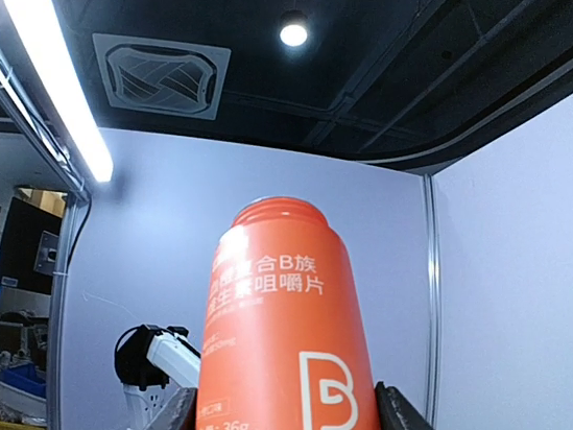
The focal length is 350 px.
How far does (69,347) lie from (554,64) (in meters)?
2.942

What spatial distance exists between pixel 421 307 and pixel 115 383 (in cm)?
85.7

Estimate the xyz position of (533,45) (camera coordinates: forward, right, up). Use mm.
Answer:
(2175, 2023, 1384)

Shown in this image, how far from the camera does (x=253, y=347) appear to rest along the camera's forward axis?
81 mm

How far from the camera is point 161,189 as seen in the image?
84.5 cm

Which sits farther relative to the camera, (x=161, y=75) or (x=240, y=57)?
(x=240, y=57)

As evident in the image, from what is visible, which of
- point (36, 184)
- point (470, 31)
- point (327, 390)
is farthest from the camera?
point (36, 184)

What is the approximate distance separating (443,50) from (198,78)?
1.948 m

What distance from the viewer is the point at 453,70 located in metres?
2.650

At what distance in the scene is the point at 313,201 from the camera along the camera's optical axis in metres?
0.958

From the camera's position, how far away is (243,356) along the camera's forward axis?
3.17 inches

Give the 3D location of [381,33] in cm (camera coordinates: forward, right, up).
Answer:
(240.6, 72.9, 138.3)

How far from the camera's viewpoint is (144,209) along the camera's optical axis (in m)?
0.822

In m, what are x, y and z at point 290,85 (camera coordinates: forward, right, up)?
(3.063, 0.040, 1.174)

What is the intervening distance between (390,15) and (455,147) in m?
1.581

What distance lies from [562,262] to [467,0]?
7.415 ft

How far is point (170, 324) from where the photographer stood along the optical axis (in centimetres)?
77.4

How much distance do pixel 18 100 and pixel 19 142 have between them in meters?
3.697

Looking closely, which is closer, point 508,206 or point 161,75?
point 508,206

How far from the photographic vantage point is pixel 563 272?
1.932 feet

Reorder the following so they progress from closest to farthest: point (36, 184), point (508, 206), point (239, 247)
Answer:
1. point (239, 247)
2. point (508, 206)
3. point (36, 184)

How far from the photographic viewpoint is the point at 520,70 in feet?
7.764

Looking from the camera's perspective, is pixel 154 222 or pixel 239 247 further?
pixel 154 222
